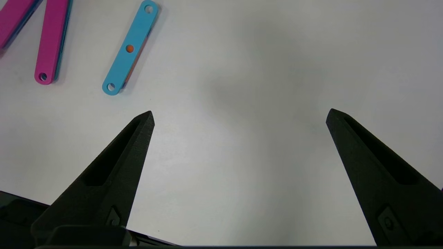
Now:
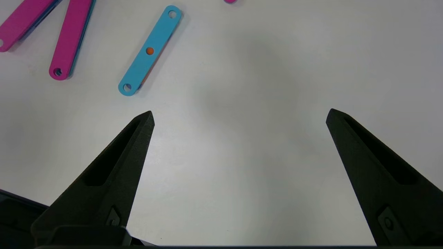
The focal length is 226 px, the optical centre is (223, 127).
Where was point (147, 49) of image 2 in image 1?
[127, 47]
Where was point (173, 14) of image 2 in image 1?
[150, 8]
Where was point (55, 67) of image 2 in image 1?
[40, 72]
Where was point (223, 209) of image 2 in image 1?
[216, 201]
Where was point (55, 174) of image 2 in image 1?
[52, 175]
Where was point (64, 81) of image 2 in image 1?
[50, 86]
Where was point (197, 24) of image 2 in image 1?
[176, 17]
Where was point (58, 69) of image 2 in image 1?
[43, 74]
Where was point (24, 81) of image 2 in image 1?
[13, 88]
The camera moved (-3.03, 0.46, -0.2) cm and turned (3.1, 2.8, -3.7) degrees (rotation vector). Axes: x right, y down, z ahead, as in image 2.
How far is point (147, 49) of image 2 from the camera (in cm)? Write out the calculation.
Match in image 1: (127, 47)
Lens distortion: small
Corrected for the turn = (127, 47) rotated by (-3.1, -2.8, 3.7) degrees = (121, 53)
Parallax in x = 121 − 147 = -26 px
Pixels from centre = 121 − 223 = -102 px
Depth = (focal length × move right − pixels from centre × move ahead) / parallax = (226 × (-3.03) − (-102) × (-0.2)) / (-26) = (-684.78 − 20.4) / (-26) = -705.18 / (-26) = 27.1 cm
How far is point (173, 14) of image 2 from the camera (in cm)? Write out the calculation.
Match in image 1: (150, 8)
Lens distortion: small
Corrected for the turn = (150, 8) rotated by (-3.1, -2.8, 3.7) degrees = (147, 17)
Parallax in x = 147 − 173 = -26 px
Pixels from centre = 147 − 223 = -76 px
Depth = (focal length × move right − pixels from centre × move ahead) / parallax = (226 × (-3.03) − (-76) × (-0.2)) / (-26) = (-684.78 − 15.2) / (-26) = -699.98 / (-26) = 26.9 cm
